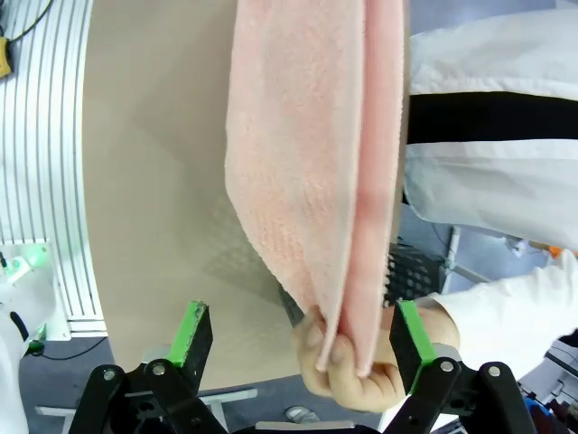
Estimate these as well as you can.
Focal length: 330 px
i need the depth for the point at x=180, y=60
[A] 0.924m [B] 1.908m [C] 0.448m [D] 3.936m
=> [C] 0.448m
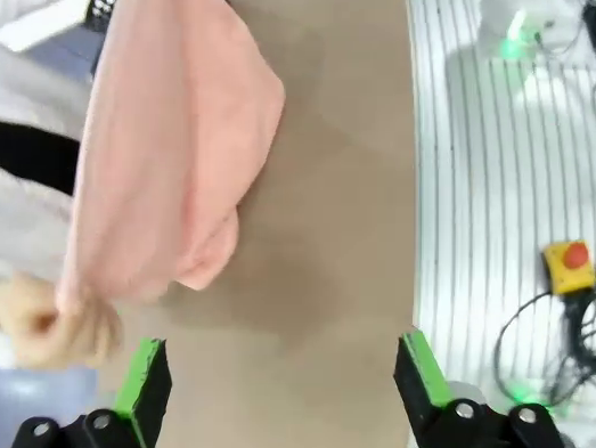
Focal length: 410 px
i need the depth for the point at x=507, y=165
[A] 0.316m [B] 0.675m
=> [B] 0.675m
